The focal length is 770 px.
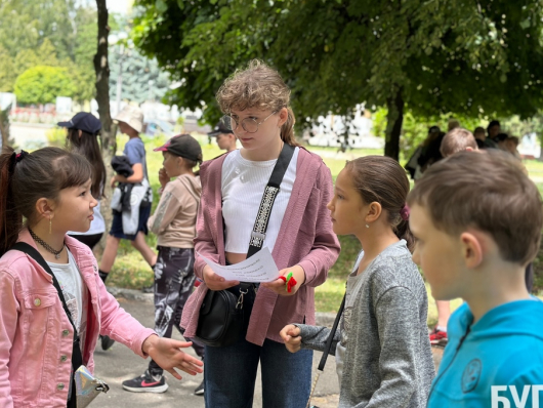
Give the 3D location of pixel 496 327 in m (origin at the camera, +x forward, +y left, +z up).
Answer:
(1.48, -0.43, -0.24)

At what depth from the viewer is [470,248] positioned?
4.88 ft

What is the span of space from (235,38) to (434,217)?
11579 mm

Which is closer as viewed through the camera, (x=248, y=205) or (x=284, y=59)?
(x=248, y=205)

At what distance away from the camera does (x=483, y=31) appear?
10.4 meters

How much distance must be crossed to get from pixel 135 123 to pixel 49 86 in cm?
7378

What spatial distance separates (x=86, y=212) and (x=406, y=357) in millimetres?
1260

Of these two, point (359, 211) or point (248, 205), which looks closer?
point (359, 211)

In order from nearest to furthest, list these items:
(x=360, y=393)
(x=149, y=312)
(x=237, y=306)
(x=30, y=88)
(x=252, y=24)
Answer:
(x=360, y=393), (x=237, y=306), (x=149, y=312), (x=252, y=24), (x=30, y=88)

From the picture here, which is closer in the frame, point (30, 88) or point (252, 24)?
point (252, 24)

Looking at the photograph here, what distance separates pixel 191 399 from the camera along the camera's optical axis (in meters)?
5.60

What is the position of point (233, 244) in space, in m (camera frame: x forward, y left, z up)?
(3.12, 0.16, -0.16)

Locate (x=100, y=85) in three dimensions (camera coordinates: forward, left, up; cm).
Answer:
(1015, 224, 155)

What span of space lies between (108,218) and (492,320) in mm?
8666

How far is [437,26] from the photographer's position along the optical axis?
1057 cm

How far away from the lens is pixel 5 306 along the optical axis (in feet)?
8.04

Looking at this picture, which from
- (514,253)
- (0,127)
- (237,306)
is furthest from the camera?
(0,127)

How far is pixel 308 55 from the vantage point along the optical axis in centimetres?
1222

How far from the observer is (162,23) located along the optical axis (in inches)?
671

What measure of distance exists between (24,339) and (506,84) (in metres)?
12.5

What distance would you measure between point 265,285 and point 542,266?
10.1 metres

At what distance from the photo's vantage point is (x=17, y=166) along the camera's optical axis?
108 inches

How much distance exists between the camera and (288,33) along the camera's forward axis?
12.0 meters
